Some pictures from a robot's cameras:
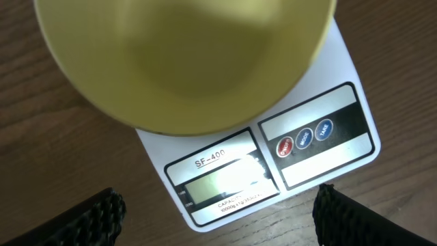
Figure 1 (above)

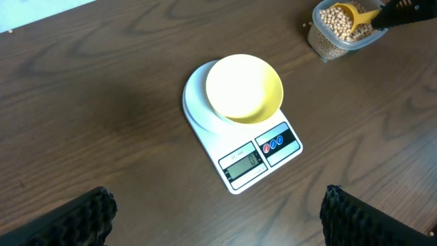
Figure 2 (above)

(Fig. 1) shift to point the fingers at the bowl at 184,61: 2 centimetres left, 5 centimetres up
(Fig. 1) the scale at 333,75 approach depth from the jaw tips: 7 centimetres
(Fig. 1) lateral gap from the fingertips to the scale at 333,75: 8 centimetres right
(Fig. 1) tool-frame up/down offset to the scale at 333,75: 4 centimetres up
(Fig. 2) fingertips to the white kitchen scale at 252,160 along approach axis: 23 centimetres
